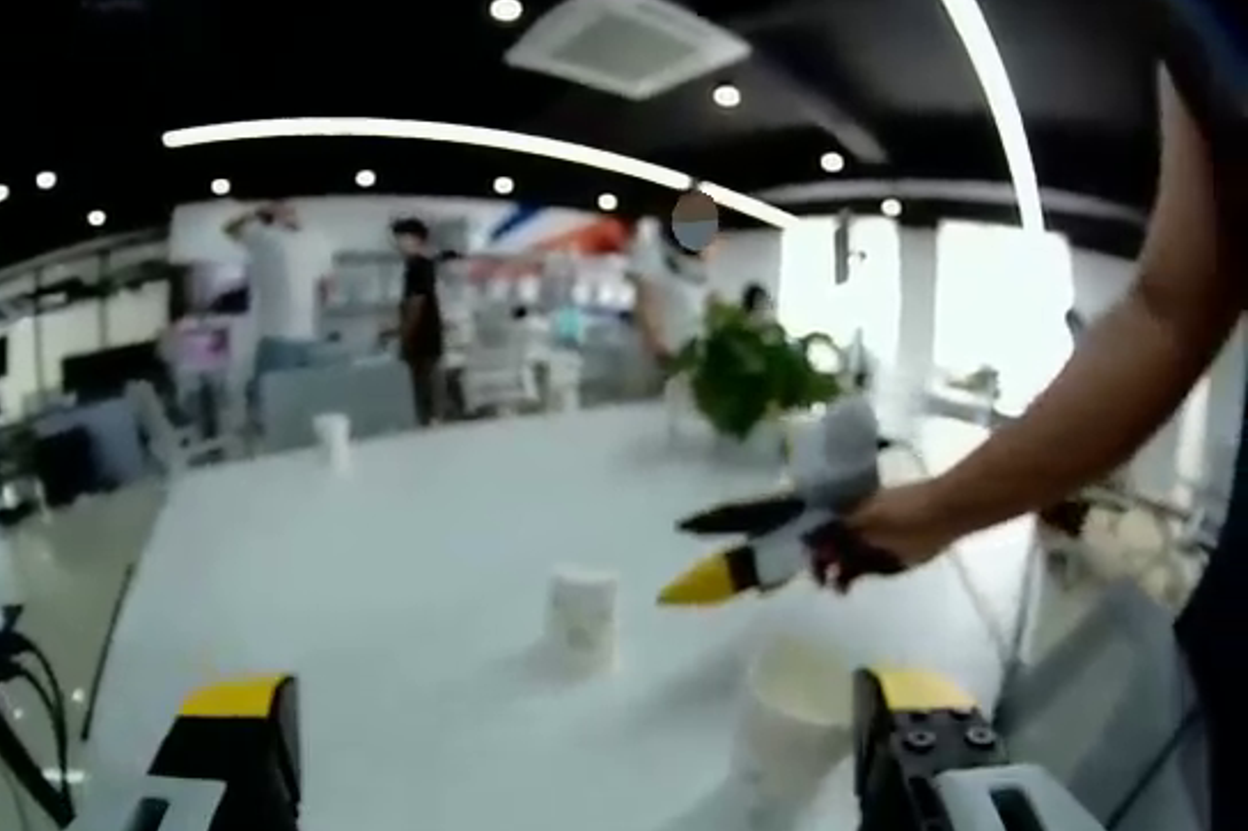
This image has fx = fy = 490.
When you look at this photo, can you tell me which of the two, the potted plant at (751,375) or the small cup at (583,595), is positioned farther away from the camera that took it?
the potted plant
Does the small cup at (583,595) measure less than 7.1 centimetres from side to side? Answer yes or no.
yes
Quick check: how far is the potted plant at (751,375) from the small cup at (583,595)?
roughly 24.2 inches
